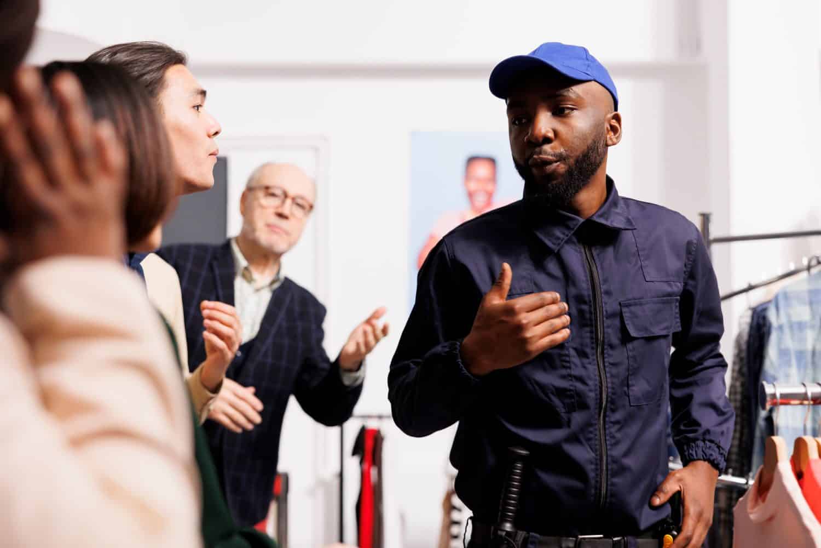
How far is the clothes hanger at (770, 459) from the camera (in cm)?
174.3
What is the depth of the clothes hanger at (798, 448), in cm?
169.8
